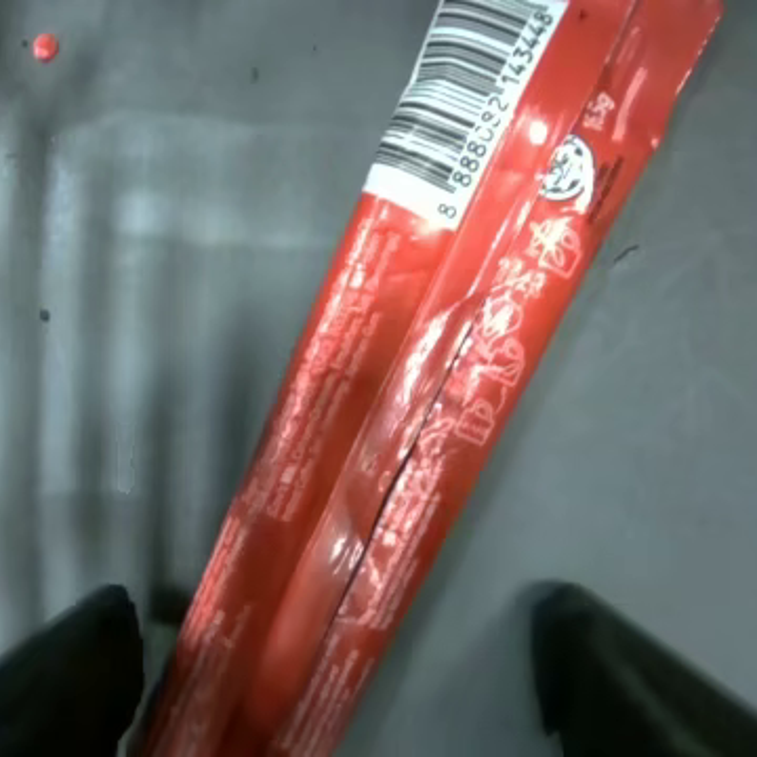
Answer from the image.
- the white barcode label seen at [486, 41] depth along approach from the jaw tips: 1.9 cm.
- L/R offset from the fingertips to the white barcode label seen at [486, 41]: 1.7 cm to the right.
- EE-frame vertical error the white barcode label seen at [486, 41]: 7.3 cm up.
